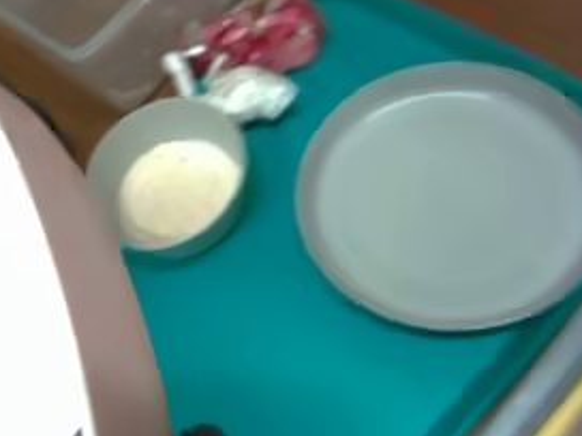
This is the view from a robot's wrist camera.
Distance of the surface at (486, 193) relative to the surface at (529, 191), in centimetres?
2.4 centimetres
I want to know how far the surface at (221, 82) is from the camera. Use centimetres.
51.1 centimetres
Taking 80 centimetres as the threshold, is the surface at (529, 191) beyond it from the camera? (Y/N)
N
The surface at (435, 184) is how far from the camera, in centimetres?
48.5 centimetres
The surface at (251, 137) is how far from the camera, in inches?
20.9 inches
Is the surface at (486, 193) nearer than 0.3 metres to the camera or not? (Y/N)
N
